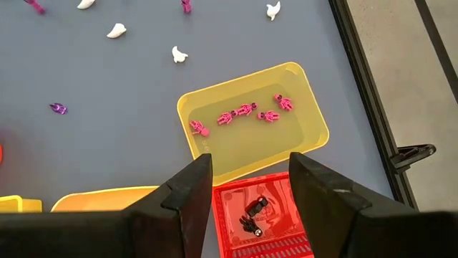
Side of the gripper the red basket at 282,243 is on (as seen in the image): right
Between the white ghost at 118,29 and the yellow tray at 248,144, the one farther from the gripper's fingertips is the white ghost.
Vertical direction in the photo, the red basket at 282,243 to the yellow tray at 248,144: up.
